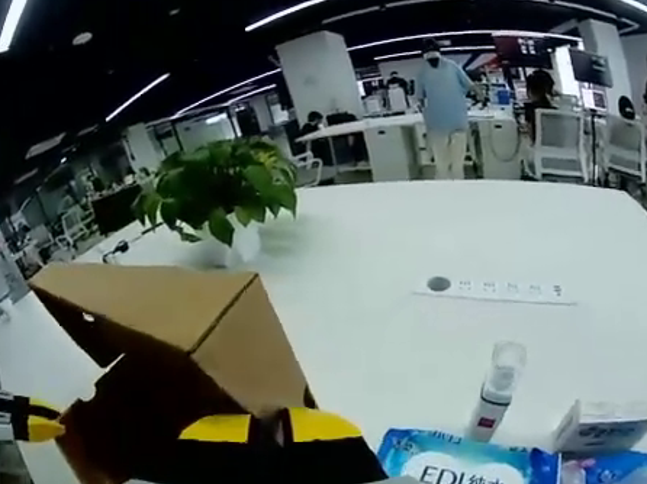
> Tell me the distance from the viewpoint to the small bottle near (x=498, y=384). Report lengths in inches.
It's about 7 inches away.
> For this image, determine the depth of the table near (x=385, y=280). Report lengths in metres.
Around 0.52 metres.
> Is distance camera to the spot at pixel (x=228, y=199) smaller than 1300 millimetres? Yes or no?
Yes.
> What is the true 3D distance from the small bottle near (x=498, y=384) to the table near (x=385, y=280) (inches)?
Somewhere around 13 inches.
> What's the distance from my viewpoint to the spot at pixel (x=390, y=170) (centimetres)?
Approximately 303 centimetres.
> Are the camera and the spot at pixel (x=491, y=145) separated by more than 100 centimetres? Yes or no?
Yes.
